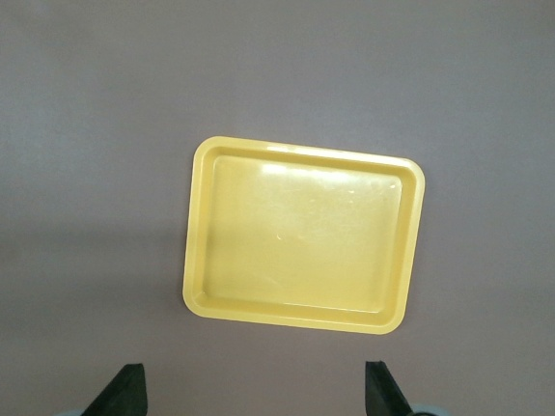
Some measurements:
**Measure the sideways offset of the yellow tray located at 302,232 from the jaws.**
Right: 4.9 centimetres.

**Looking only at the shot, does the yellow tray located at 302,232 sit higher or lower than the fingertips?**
Higher.

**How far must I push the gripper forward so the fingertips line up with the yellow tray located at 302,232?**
41.1 centimetres.

